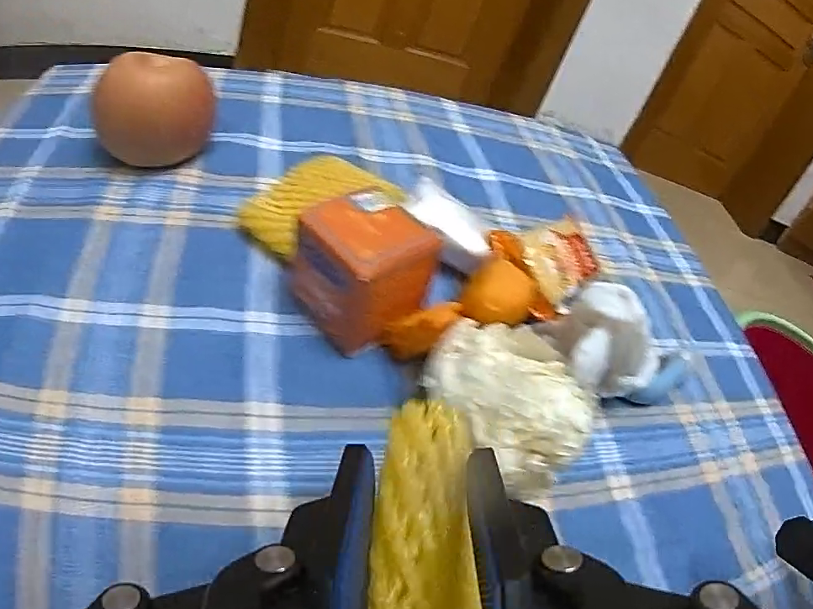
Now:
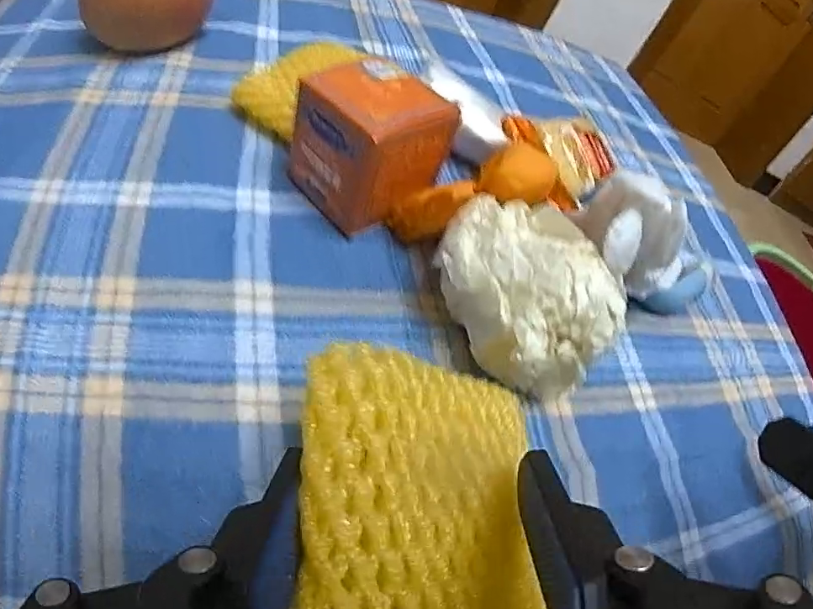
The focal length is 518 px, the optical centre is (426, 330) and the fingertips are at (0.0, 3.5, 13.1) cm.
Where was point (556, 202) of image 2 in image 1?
[537, 312]
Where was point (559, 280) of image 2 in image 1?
[528, 403]
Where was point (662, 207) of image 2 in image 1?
[629, 323]
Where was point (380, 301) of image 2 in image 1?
[375, 417]
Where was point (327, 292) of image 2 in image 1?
[328, 411]
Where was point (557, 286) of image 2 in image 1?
[526, 409]
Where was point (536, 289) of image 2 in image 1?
[508, 412]
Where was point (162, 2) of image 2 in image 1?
[169, 122]
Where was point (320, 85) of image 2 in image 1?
[313, 221]
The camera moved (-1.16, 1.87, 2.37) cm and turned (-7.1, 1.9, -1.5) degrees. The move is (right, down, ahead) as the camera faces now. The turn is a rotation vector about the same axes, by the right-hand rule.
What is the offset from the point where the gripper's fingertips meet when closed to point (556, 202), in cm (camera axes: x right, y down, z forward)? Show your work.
Same point in image 1: (537, 312)
Lens distortion: too large to triangulate
Estimated depth ≈ 22.0 cm
Right of the camera ≈ 5.8 cm
Down from the camera ≈ -5.7 cm
From the fingertips = (right, down, depth) − fingertips = (5.8, -5.7, 22.0) − (0.0, 3.5, 13.1) = (5.8, -9.2, 8.9) cm
Would closing now pinch that exact spot? no
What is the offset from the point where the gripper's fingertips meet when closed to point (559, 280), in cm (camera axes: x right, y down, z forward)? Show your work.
Same point in image 1: (528, 403)
Lens distortion: too large to triangulate
Estimated depth ≈ 14.8 cm
Right of the camera = (x − centre x) × depth ÷ focal length = (559 − 426) × 14.8 ÷ 518 = 3.8 cm
Down from the camera = (y − centre y) × depth ÷ focal length = (280 − 330) × 14.8 ÷ 518 = -1.4 cm
From the fingertips = (right, down, depth) − fingertips = (3.8, -1.4, 14.8) − (0.0, 3.5, 13.1) = (3.8, -4.9, 1.7) cm
Would closing now pinch that exact spot? no
